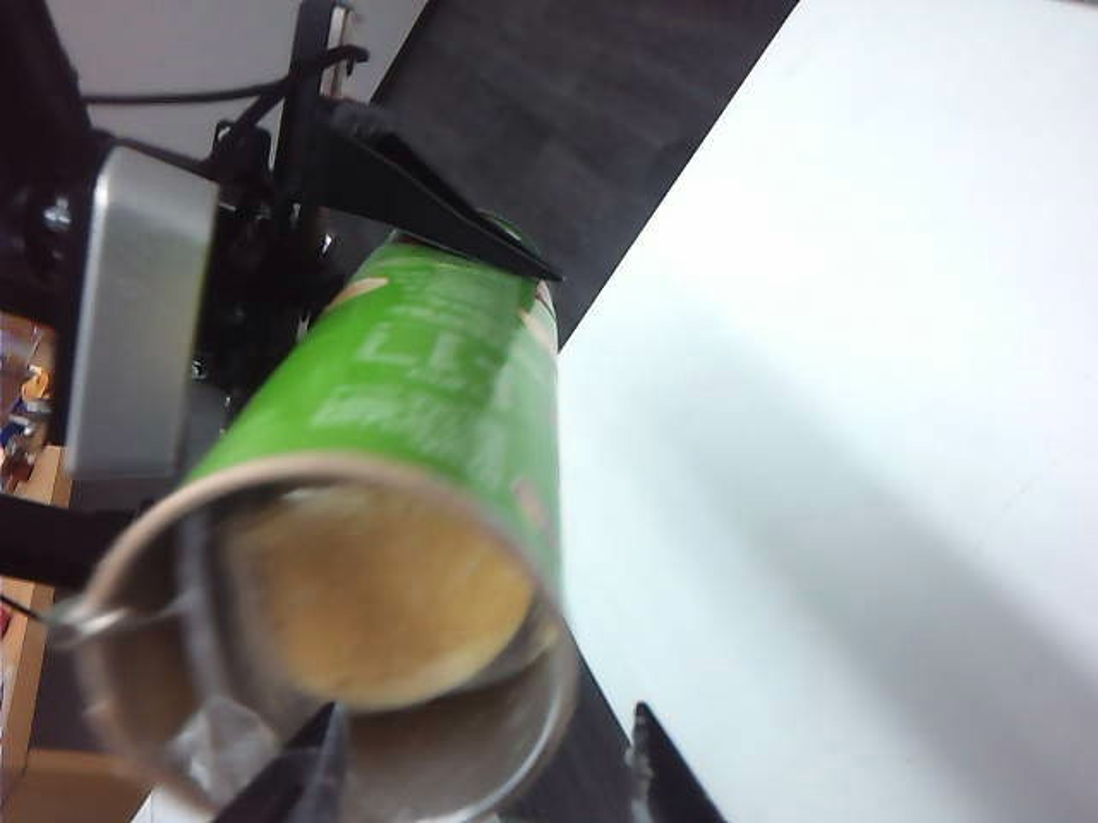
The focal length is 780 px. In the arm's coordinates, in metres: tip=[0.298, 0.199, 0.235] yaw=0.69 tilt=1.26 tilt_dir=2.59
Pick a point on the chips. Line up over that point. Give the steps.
Chips: at (369, 592)
Where the gripper would land: below the picture
Error right in the picture: about -0.034 m
Error up in the picture: about 0.023 m
Picture right, in the arm's axes = (cos(yaw), sin(yaw)) = (cos(0.69), sin(0.69)) = (0.771, 0.637)
Picture up, in the arm's axes = (-sin(yaw), cos(yaw)) = (-0.637, 0.771)
Move = error right * picture right + error up * picture up = -0.034 * (0.771, 0.637) + 0.023 * (-0.637, 0.771) = (-0.041, -0.004) m
Target = tip + move = (0.298, 0.199) + (-0.041, -0.004) = (0.257, 0.195) m
Distance to move = sqrt((-0.041)^2 + (-0.004)^2) = 0.041 m
Lined up before moving (within 0.02 m)? 0.041 >= 0.02, so no
